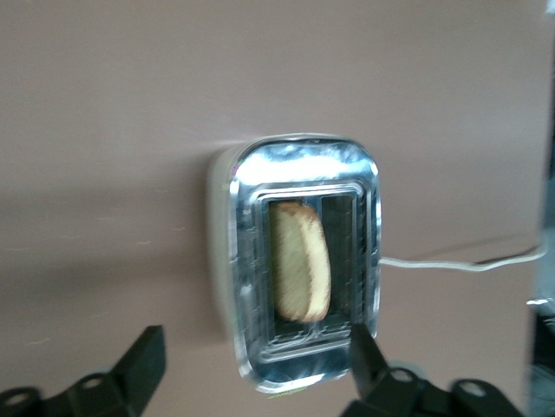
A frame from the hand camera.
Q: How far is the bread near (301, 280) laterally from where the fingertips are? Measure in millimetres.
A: 30 millimetres right
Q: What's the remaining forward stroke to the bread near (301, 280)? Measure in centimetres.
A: 12.0 centimetres
